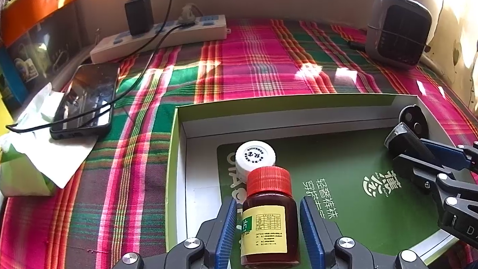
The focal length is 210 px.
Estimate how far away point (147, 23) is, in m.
0.276
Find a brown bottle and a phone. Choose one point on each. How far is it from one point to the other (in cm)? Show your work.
Brown bottle: at (270, 214), depth ≈ 10.0 cm
Phone: at (92, 87), depth ≈ 19.0 cm
Gap across the image ≈ 24.4 cm
Depth gap = 19.0 − 10.0 = 9.0 cm
Straight-line distance = √(gap across the image² + depth gap²) = √(24.4² + 9.0²) = 26.0 cm
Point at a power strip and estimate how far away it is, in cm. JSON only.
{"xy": [211, 28], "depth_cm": 29.2}
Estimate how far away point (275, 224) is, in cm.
9.7
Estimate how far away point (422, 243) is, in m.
0.121
